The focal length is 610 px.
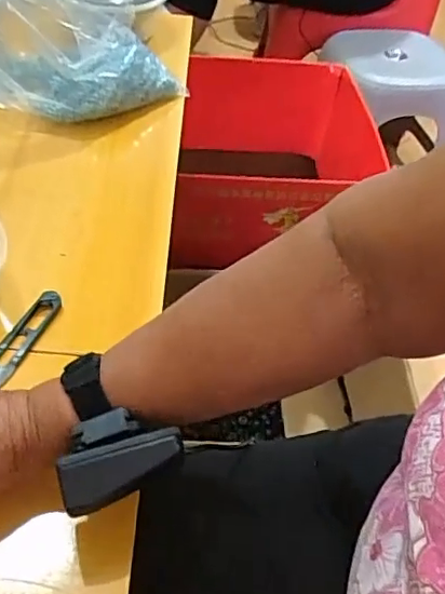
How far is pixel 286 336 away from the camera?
1.088 ft

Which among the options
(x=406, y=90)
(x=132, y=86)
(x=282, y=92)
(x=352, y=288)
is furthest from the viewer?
(x=406, y=90)

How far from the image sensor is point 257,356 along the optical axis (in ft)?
1.098

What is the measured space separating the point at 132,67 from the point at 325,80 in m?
0.595

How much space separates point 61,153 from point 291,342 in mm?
387

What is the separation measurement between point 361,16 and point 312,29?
0.411 ft

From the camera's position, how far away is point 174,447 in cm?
33.1

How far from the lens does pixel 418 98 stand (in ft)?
4.141

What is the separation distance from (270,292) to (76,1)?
53.0cm

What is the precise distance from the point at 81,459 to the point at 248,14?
1.913 m

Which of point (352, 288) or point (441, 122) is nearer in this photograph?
point (352, 288)

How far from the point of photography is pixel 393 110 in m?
1.245

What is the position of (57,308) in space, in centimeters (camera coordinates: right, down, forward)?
(-12.9, 0.9, 46.7)

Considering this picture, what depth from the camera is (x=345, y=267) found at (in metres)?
0.320

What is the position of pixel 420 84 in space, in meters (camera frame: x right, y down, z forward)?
(0.392, -0.423, 1.267)

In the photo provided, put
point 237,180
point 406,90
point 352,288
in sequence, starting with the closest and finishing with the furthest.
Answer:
1. point 352,288
2. point 237,180
3. point 406,90

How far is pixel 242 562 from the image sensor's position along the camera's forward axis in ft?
1.284

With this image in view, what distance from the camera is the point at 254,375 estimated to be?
337mm

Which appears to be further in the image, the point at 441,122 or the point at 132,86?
the point at 441,122

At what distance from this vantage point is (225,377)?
0.338 meters

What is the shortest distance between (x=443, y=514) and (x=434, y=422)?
0.039 meters

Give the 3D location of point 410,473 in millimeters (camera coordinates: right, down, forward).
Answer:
(79, 75, 266)

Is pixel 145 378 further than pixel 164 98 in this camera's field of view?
No
